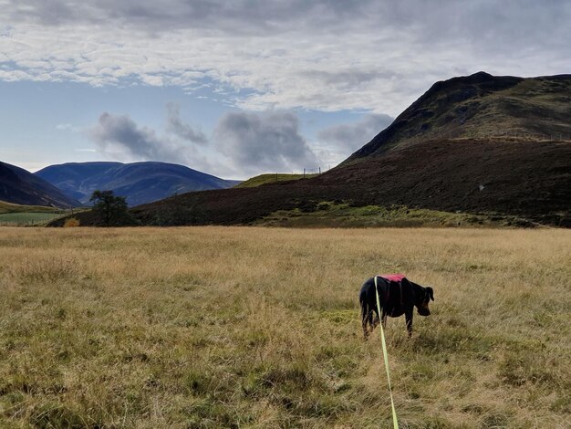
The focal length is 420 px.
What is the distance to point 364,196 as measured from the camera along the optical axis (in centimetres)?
5741

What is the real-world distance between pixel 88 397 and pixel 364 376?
10.7ft

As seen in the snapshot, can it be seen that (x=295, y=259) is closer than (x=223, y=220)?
Yes

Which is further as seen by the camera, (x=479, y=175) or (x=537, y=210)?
(x=479, y=175)

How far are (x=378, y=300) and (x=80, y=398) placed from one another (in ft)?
13.9

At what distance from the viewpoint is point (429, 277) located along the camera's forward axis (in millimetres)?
12500

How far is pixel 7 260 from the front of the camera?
14.7m

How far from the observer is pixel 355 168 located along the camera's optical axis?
3078 inches

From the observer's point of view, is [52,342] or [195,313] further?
[195,313]

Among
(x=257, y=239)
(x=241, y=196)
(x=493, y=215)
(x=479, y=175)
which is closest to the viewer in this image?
(x=257, y=239)

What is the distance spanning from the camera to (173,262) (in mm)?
14820

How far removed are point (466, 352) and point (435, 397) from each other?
198cm

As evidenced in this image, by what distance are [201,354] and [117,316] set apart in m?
2.98

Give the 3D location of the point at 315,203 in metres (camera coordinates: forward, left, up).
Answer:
(55.81, -3.99, 1.53)

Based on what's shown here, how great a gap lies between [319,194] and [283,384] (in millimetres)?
54960

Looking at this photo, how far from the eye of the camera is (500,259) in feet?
53.7

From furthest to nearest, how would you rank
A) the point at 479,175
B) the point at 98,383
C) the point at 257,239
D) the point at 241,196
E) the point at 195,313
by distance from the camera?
the point at 241,196, the point at 479,175, the point at 257,239, the point at 195,313, the point at 98,383

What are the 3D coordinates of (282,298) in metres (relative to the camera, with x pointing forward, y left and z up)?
(9.84, 0.08, -1.98)

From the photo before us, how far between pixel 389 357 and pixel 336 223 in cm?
3975

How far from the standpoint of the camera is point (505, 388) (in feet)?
17.0

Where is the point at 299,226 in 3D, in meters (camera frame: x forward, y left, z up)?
(45.41, -1.55, -1.35)

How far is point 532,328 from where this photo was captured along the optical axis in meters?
8.10

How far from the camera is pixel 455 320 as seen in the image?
8.25 m
